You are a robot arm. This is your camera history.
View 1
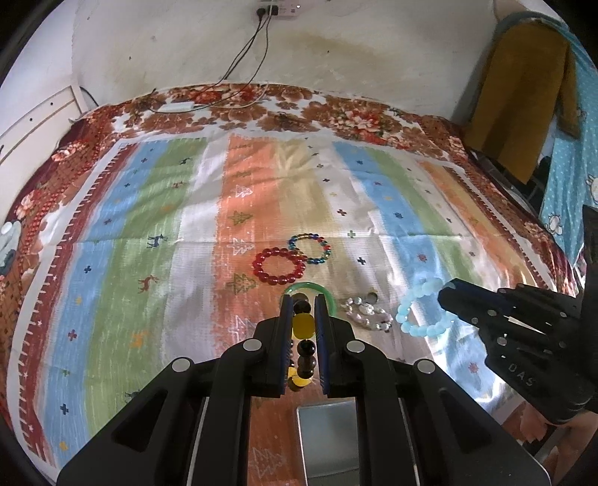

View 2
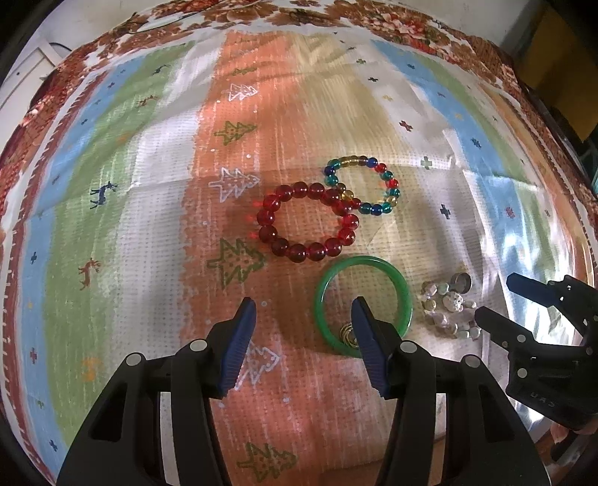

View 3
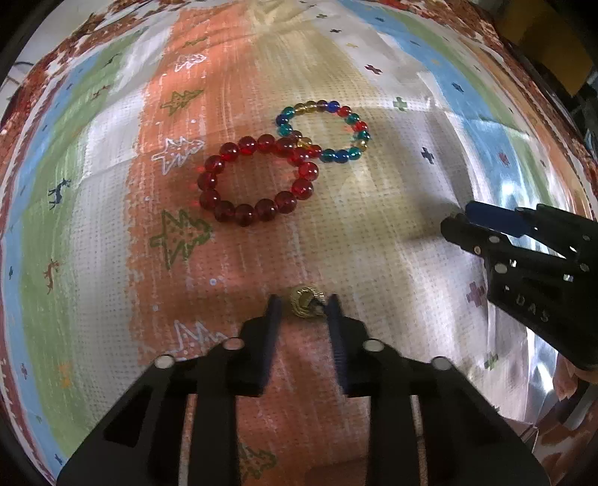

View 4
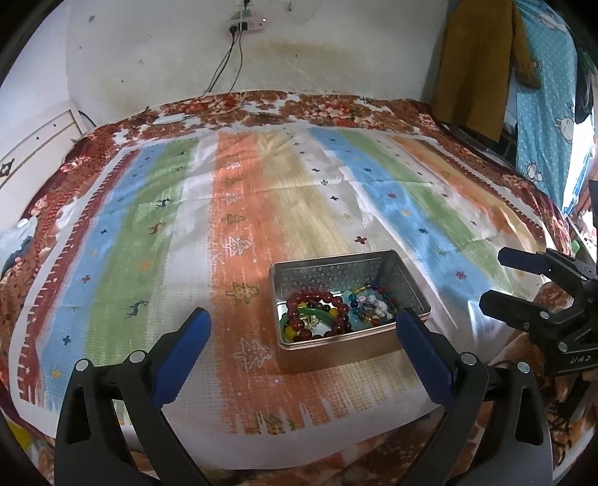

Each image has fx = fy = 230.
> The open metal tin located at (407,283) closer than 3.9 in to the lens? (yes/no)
no
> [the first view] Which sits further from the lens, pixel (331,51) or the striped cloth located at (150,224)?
pixel (331,51)
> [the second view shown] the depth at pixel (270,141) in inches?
around 7.9 in
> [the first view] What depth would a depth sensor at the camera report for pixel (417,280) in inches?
around 14.6 in
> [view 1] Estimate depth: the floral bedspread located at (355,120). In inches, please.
around 32.2 in
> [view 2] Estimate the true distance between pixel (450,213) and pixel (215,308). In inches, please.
around 8.8 in
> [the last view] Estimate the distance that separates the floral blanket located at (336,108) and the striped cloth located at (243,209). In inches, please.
around 32.9 in
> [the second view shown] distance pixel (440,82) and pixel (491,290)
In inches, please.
around 16.5 in
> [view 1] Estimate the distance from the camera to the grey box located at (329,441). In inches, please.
around 6.0 in
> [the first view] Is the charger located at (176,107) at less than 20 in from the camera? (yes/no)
no
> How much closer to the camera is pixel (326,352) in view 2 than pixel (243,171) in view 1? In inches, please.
13.5 in
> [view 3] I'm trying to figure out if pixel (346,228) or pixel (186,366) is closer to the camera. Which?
pixel (186,366)
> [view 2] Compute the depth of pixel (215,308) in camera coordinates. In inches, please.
around 5.7 in
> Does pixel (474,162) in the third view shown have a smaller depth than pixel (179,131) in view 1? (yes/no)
yes
